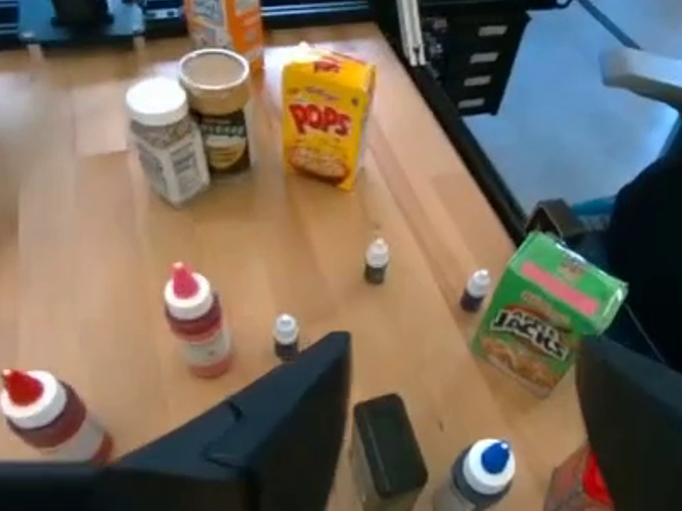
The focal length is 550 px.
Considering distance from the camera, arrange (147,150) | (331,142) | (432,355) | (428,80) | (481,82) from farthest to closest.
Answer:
1. (481,82)
2. (428,80)
3. (331,142)
4. (147,150)
5. (432,355)

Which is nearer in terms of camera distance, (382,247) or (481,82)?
(382,247)

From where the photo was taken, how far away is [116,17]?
2.218ft

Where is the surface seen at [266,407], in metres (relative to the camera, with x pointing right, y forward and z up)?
(-0.009, 0.074, -0.020)

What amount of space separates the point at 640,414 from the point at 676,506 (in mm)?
13

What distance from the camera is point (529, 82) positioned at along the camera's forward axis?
213.2 cm

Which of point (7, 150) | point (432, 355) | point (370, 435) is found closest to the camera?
point (370, 435)

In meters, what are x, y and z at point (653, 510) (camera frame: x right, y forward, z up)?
(0.044, 0.072, -0.036)

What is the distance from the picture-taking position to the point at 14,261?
0.487 metres

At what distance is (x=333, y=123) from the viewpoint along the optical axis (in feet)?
1.646

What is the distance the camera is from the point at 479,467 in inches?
11.73

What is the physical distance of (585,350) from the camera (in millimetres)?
96

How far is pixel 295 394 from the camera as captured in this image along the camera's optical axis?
77 millimetres

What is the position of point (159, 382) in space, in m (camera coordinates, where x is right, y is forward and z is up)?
(-0.132, 0.426, -0.094)

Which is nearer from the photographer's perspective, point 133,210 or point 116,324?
point 116,324

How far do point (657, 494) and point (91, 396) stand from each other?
41.7cm

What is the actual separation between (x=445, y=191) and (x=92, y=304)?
1.109 feet

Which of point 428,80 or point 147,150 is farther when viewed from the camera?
point 428,80

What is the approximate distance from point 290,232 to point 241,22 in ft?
0.819

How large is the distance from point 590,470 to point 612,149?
6.174ft

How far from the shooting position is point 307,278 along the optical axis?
1.608ft

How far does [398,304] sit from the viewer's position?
1.565ft

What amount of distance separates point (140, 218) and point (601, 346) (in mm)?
488
